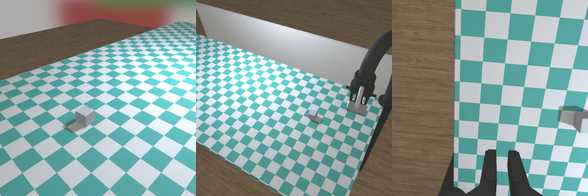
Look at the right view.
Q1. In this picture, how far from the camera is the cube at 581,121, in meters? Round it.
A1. ~0.37 m

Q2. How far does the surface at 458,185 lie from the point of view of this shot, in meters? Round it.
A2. ~0.49 m

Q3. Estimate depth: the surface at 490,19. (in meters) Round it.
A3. ~0.34 m

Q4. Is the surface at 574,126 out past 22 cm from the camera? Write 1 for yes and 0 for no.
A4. 1

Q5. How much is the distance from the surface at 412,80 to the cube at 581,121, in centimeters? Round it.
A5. ~125 cm

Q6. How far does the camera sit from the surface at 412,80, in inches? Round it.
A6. ~51 in

